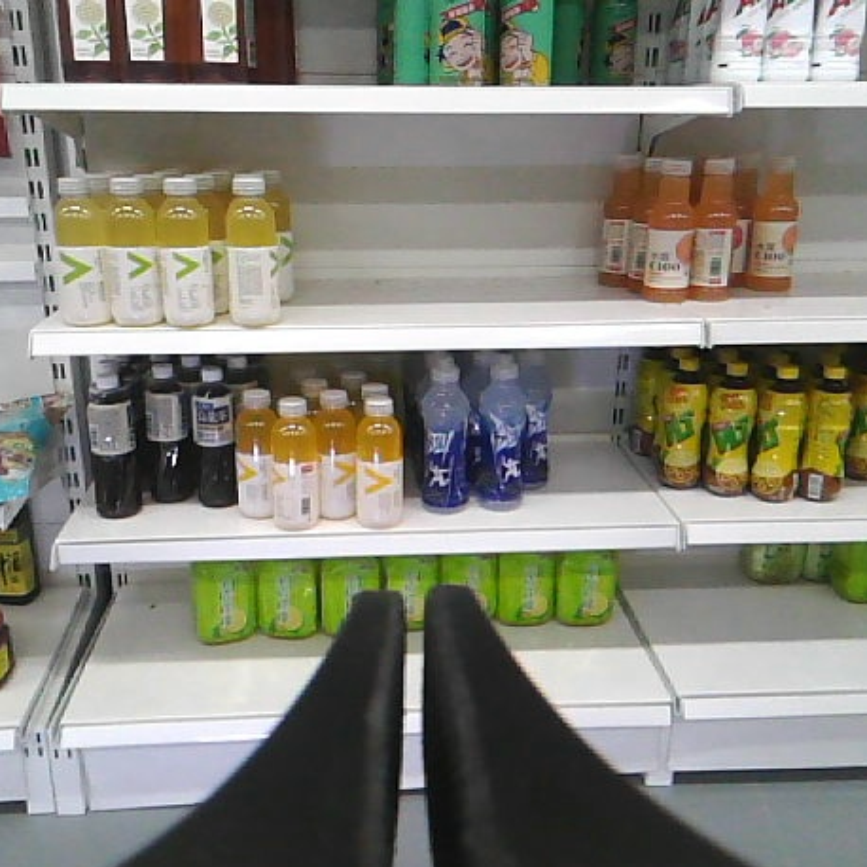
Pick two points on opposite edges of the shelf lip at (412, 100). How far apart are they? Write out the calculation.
Real size ≈ 87.2 cm
Endpoints: (0, 99), (735, 101)
Size in pixels = √((735 − 0)² + (101 − 99)²) = 735 px
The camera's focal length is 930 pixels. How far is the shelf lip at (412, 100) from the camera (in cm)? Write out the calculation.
Distance = focal length × real size ÷ size in pixels = 930 × 87.2 ÷ 735 = 110.3 cm
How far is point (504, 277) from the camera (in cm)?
152.2
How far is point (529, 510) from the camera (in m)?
1.39
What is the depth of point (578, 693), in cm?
139.2
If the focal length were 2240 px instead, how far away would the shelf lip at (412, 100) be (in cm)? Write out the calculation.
Distance = focal length × real size ÷ size in pixels = 2240 × 87.2 ÷ 735 = 265.8 cm
